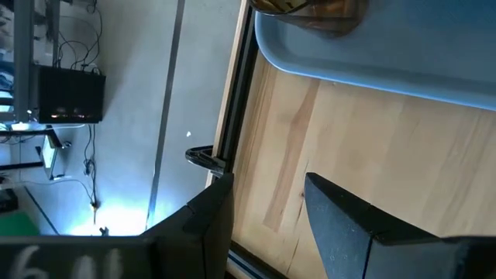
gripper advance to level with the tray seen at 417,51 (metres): 0.147
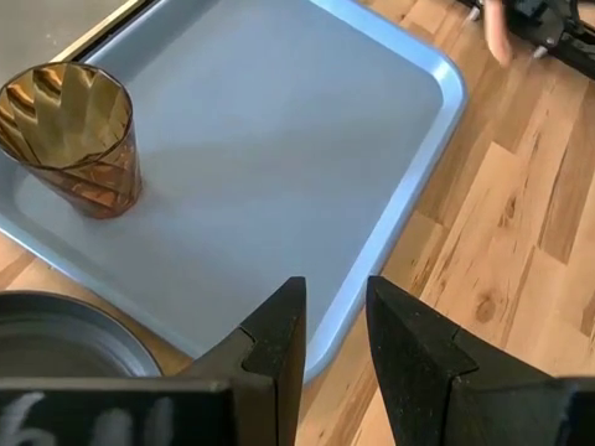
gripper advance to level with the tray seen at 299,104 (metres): 0.376
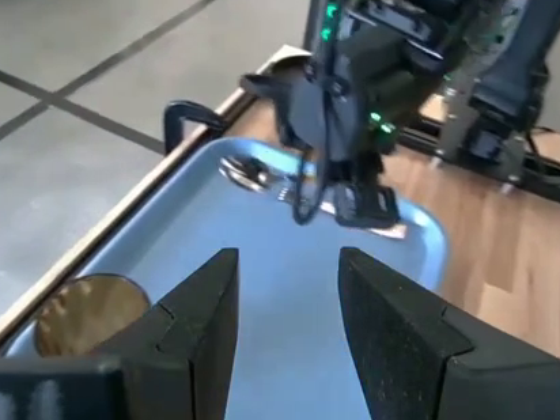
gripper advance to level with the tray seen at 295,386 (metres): 0.244
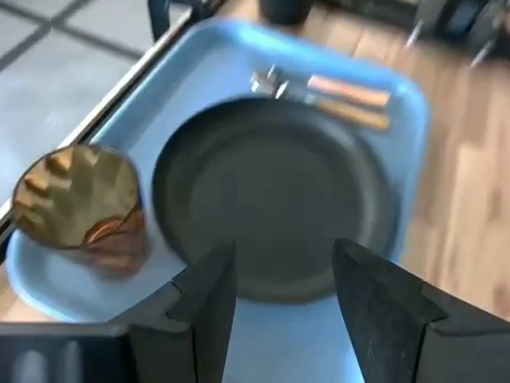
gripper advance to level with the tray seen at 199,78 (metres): 0.407
